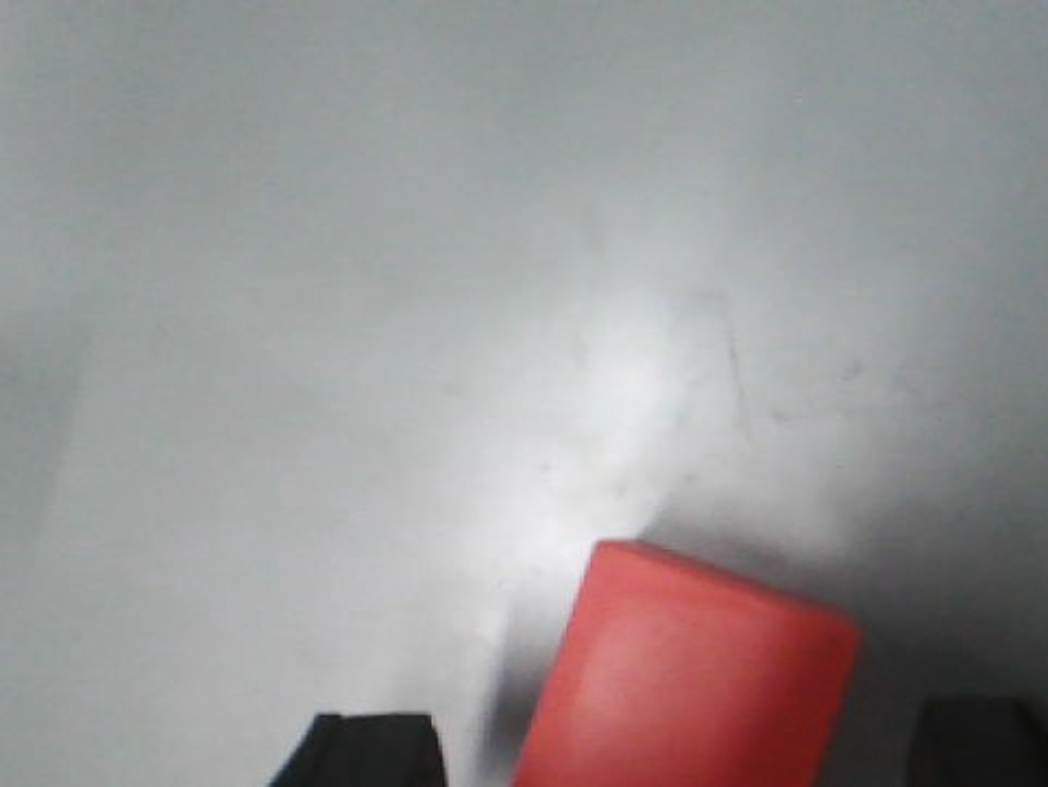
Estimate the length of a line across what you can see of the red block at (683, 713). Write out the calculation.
Physical size ~ 3.4 cm
Edge pixels: (555, 669), (820, 761)
Apparent size = sqrt((820 - 555)**2 + (761 - 669)**2) = 281 px
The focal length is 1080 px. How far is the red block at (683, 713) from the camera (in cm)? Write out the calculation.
Distance from the camera = focal length * physical size / apparent size = 1080 * 3.4 / 281 = 13.1 cm
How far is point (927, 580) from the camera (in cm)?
16.4
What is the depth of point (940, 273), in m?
0.165
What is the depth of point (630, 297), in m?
0.172
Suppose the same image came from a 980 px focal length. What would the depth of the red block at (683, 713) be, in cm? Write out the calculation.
Distance from the camera = focal length * physical size / apparent size = 980 * 3.4 / 281 = 11.9 cm
